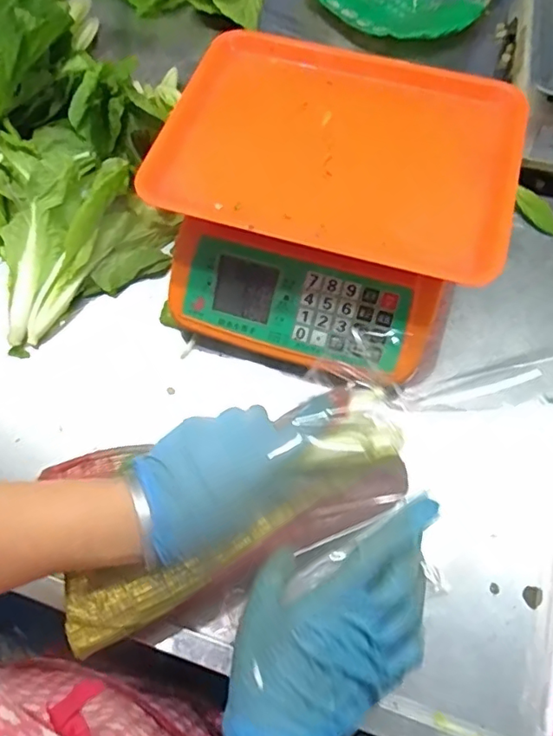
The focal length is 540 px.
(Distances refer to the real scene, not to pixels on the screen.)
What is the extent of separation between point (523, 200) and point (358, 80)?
221 millimetres

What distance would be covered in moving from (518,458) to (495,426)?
0.034 meters

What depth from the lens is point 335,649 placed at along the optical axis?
0.301m

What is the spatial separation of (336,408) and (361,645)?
0.508ft

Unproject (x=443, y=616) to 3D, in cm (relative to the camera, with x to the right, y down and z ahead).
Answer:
(12.9, 19.2, 41.8)

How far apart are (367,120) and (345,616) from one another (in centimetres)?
41.2

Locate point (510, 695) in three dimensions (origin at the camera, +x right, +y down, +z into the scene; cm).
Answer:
(17.1, 24.0, 39.6)

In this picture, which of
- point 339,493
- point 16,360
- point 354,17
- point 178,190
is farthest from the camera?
point 354,17

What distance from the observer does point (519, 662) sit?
0.404m

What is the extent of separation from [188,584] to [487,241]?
33.6cm

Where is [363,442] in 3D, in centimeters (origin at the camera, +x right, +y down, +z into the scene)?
(6.2, 5.3, 38.5)

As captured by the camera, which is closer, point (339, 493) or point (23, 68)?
point (339, 493)

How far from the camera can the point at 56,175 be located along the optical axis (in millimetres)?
550

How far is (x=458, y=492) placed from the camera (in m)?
0.468

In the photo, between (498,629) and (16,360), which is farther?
(16,360)

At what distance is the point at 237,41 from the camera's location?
519 millimetres

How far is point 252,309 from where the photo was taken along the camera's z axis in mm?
482

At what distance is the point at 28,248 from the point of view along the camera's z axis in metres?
0.528

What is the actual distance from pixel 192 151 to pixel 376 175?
0.524ft

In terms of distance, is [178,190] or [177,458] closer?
[177,458]

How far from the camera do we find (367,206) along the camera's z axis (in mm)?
448

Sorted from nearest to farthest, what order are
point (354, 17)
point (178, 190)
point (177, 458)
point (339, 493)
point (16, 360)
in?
point (177, 458) → point (339, 493) → point (178, 190) → point (16, 360) → point (354, 17)

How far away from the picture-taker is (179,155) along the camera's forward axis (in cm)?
46.0
